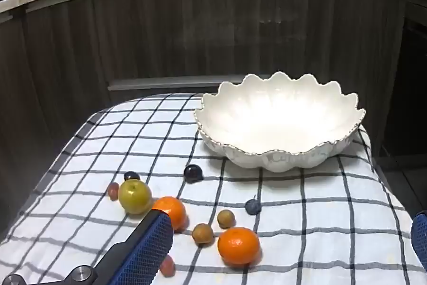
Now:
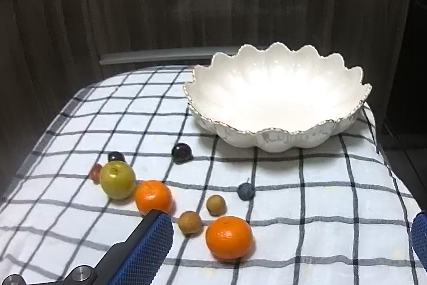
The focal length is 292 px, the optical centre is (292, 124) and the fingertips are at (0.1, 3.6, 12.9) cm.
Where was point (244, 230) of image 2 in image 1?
[252, 239]
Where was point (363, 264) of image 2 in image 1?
[359, 268]
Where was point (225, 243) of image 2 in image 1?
[235, 250]
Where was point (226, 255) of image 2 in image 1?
[236, 261]
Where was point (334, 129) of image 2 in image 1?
[331, 150]
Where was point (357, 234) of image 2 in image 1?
[353, 242]
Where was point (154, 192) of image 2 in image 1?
[169, 207]
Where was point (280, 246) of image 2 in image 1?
[283, 254]
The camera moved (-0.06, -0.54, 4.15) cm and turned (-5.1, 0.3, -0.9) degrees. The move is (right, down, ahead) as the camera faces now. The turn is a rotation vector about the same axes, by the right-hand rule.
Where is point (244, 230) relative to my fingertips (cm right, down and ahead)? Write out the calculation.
In image 1: (252, 239)
Lens distortion: too large to triangulate
Estimated depth ≈ 26.1 cm
Right of the camera ≈ -4.5 cm
Down from the camera ≈ 10.0 cm
From the fingertips = (right, down, depth) - fingertips = (-4.5, 10.0, 26.1) - (0.1, 3.6, 12.9) = (-4.6, 6.4, 13.2) cm
If I closed now, would that point be between the fingertips? no
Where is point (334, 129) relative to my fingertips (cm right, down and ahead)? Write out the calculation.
In image 1: (331, 150)
Lens distortion: small
Corrected for the turn = (331, 150) rotated by (5.1, -0.3, 0.9) degrees = (329, 125)
Shift in x = 329 - 334 = -5 px, too small to triangulate
Estimated depth ≈ 37.4 cm
Right of the camera = (x - centre x) * depth / focal length = (334 - 292) * 37.4 / 292 = 5.4 cm
Down from the camera = (y - centre y) * depth / focal length = (129 - 124) * 37.4 / 292 = 0.6 cm
From the fingertips = (right, down, depth) - fingertips = (5.4, 0.6, 37.4) - (0.1, 3.6, 12.9) = (5.3, -3.0, 24.5) cm
If I closed now, would that point be between the fingertips? no
